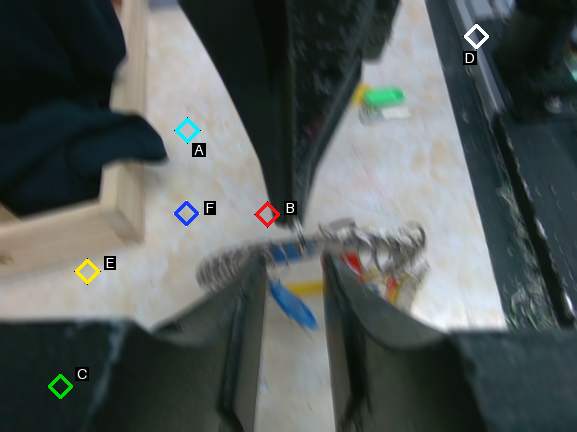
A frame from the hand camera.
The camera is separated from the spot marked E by 305 mm.
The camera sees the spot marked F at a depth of 331 mm.
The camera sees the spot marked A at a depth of 404 mm.
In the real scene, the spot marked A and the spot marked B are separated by 162 mm, point to point.
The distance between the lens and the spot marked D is 445 mm.
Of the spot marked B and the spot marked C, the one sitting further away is the spot marked B.
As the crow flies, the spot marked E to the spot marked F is 98 mm.
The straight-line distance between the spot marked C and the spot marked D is 544 mm.
